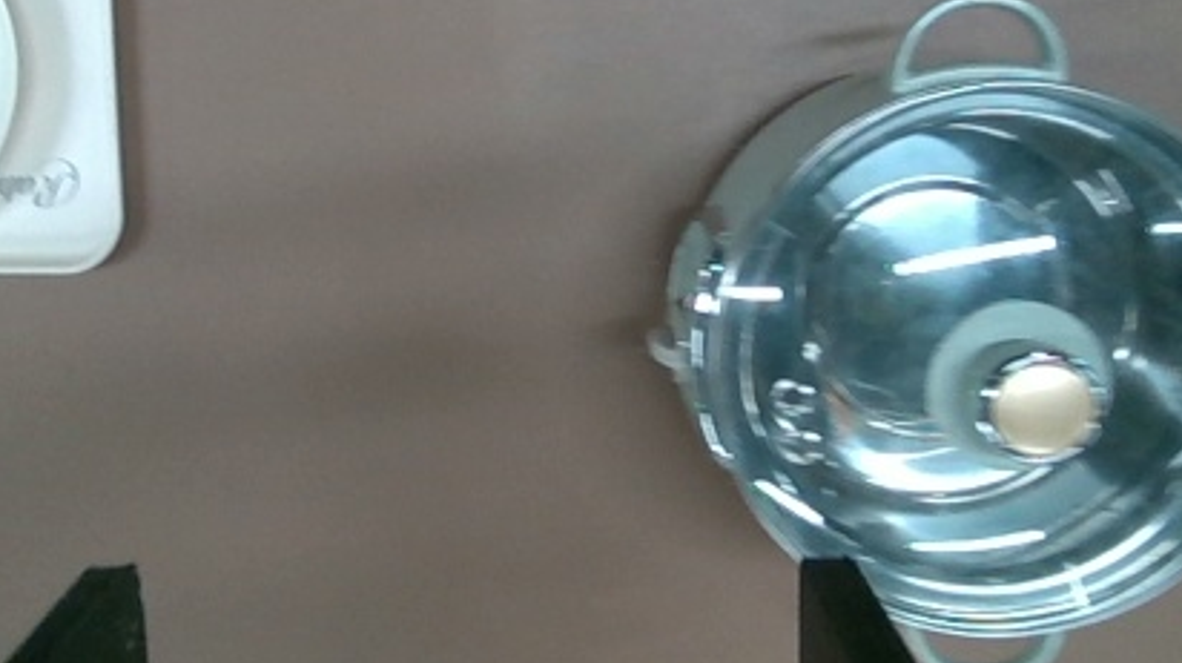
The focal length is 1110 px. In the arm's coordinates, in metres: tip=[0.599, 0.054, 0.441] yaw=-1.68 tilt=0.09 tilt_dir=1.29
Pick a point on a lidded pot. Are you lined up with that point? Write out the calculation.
Lidded pot: pixel (999, 377)
Spot straight below the gripper: (591, 205)
Offset right in the picture ~ 0.162 m
Offset up in the picture ~ -0.044 m
Picture right, in the arm's axes = (cos(yaw), sin(yaw)) = (cos(-1.68), sin(-1.68)) = (-0.109, -0.994)
Picture up, in the arm's axes = (-sin(yaw), cos(yaw)) = (0.994, -0.109)
Move = offset right * picture right + offset up * picture up = 0.162 * (-0.109, -0.994) + (-0.044) * (0.994, -0.109) = (-0.061, -0.156) m
Target = tip + move = (0.599, 0.054) + (-0.061, -0.156) = (0.538, -0.102) m
Distance to move = sqrt((-0.061)**2 + (-0.156)**2) = 0.168 m
Lined up (within 0.02 m)? 0.168 >= 0.02, so no
